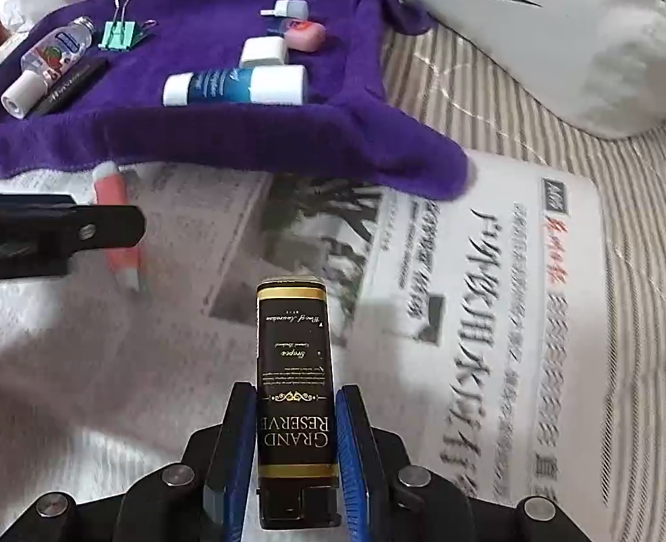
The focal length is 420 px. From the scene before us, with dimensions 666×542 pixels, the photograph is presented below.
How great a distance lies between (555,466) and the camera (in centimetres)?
13.3

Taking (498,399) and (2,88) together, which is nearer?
(498,399)

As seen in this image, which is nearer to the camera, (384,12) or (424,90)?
(424,90)

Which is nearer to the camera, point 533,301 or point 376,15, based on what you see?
point 533,301

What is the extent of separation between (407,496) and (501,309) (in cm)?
11.5

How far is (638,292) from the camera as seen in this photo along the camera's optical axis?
0.176 m

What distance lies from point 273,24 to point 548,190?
0.208 meters

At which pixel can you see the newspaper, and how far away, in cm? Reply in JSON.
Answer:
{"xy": [490, 305], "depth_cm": 16.9}

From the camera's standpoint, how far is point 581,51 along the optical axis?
0.623 ft

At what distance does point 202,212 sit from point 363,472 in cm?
15.6

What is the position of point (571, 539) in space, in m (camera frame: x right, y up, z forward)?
(0.046, -0.049, 0.056)

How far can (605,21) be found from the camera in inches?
6.48

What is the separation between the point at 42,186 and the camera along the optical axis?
8.50 inches

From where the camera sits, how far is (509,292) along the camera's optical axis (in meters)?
0.171

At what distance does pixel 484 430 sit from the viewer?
0.143m

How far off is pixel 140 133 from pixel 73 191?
0.062 metres

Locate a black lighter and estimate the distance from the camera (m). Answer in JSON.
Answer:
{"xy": [292, 372], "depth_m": 0.119}

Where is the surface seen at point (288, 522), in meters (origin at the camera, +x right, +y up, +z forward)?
(-0.011, -0.069, 0.100)

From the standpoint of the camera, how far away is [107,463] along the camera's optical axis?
0.129 meters
